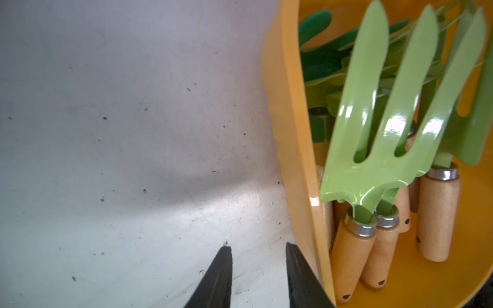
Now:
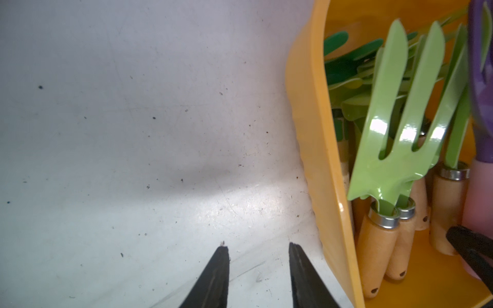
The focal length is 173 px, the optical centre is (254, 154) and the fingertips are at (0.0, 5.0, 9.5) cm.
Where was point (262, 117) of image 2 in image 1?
[238, 117]
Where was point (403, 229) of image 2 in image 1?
[382, 237]
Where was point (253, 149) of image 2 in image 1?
[229, 153]
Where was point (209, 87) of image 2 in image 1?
[173, 82]
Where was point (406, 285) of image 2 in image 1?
[384, 293]
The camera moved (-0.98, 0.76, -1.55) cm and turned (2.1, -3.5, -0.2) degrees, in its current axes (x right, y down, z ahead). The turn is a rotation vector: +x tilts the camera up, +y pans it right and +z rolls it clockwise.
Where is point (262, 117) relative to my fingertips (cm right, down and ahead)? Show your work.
Same point in image 1: (238, 117)
Lens distortion: small
Corrected for the turn = (238, 117) rotated by (-2.1, 3.5, 0.2) degrees = (249, 124)
Shift in x = 249 - 262 = -13 px
Pixels from centre = 249 - 254 = -5 px
Depth = (focal length × move right - pixels from centre × move ahead) / shift = (173 × (-0.98) - (-5) × (-1.55)) / (-13) = (-169.54 - 7.75) / (-13) = -177.29 / (-13) = 13.6 cm
Right of the camera ≈ 0.7 cm
Down from the camera ≈ -2.7 cm
From the fingertips = (right, down, depth) - fingertips = (0.7, -2.7, 13.6) - (0.0, 5.0, 9.5) = (0.7, -7.7, 4.1) cm
Between the fingers? no
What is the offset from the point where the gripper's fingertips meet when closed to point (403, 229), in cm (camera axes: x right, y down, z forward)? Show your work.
Same point in image 1: (382, 237)
Lens distortion: small
Corrected for the turn = (382, 237) rotated by (-2.1, 3.5, 0.2) degrees = (402, 250)
Shift in y = 250 - 229 = 21 px
Pixels from centre = 250 - 154 = 96 px
Depth = (focal length × move down - pixels from centre × move ahead) / shift = (173 × 0.76 - 96 × (-1.55)) / 21 = (131.48 - (-148.8)) / 21 = 280.28 / 21 = 13.3 cm
Right of the camera ≈ 11.5 cm
Down from the camera ≈ 5.4 cm
From the fingertips = (right, down, depth) - fingertips = (11.5, 5.4, 13.3) - (0.0, 5.0, 9.5) = (11.5, 0.4, 3.8) cm
Between the fingers? no
